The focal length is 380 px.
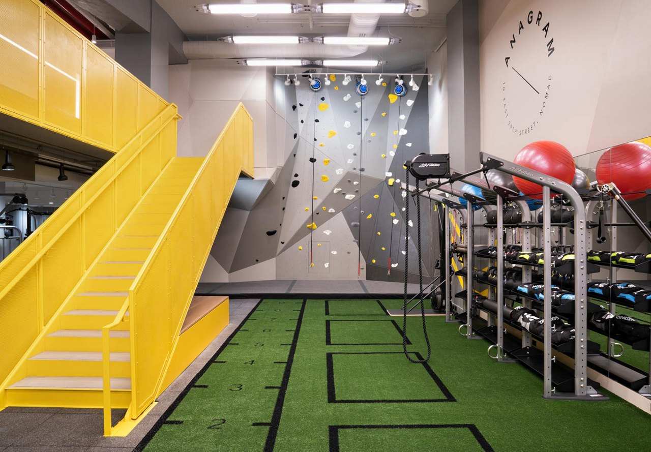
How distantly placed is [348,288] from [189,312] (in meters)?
4.28

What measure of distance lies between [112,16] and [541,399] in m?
8.16

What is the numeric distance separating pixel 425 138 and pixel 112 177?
7124 mm

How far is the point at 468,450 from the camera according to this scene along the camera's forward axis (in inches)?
95.5

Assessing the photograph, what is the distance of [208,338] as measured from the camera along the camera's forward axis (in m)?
4.66

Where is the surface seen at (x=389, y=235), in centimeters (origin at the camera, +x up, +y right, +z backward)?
(-24, 157, -933)

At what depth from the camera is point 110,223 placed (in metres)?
4.75

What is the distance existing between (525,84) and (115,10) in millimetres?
6611

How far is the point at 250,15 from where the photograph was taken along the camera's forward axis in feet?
24.2

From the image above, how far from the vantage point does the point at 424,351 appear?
441 cm

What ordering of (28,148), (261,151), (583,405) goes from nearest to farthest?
(583,405)
(28,148)
(261,151)

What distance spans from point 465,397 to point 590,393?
39.9 inches

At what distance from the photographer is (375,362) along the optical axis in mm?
4066

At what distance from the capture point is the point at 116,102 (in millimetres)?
5270

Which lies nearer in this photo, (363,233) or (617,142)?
(617,142)

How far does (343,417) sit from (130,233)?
3608 millimetres

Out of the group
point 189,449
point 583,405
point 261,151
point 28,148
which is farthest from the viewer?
point 261,151

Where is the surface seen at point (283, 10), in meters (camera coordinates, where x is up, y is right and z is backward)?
(3.54, -0.70, -6.28)

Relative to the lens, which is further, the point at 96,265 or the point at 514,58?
the point at 514,58

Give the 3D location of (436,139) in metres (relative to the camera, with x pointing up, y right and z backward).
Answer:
(2.01, 2.57, -8.87)

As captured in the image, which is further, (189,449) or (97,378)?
(97,378)

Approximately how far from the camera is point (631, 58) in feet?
12.0

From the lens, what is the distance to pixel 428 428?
8.89ft
